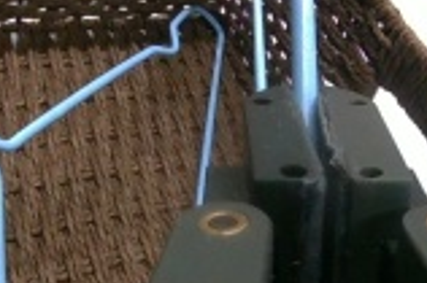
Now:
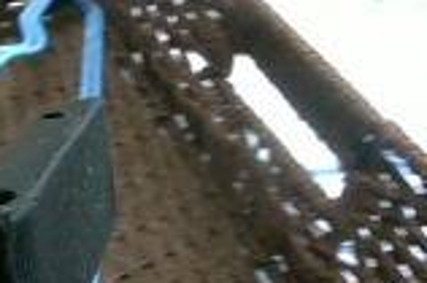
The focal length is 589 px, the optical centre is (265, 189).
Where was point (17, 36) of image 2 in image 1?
[158, 43]
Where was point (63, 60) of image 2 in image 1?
[193, 72]
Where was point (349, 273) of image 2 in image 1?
out of view
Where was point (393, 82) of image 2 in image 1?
out of view
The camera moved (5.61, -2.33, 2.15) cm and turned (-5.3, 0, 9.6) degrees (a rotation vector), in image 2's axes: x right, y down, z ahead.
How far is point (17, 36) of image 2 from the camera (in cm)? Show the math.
In image 1: (158, 43)
Lens distortion: small
With the camera's turn undone = (158, 43) rotated by (5.3, 0, -9.6) degrees = (127, 5)
Disparity in x = 127 - 17 = 110 px
Pixels from centre = 127 - 265 = -138 px
Depth = (focal length * move right - pixels from centre * move ahead) / disparity = (589 * 5.61 - (-138) * 2.15) / 110 = (3304.29 - (-296.7)) / 110 = 3600.99 / 110 = 32.7 cm
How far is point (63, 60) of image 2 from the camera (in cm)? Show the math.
In image 1: (193, 72)
Lens distortion: small
With the camera's turn undone = (193, 72) rotated by (5.3, 0, -9.6) degrees = (168, 29)
Disparity in x = 168 - 63 = 105 px
Pixels from centre = 168 - 265 = -97 px
Depth = (focal length * move right - pixels from centre * move ahead) / disparity = (589 * 5.61 - (-97) * 2.15) / 105 = (3304.29 - (-208.55)) / 105 = 3512.84 / 105 = 33.5 cm
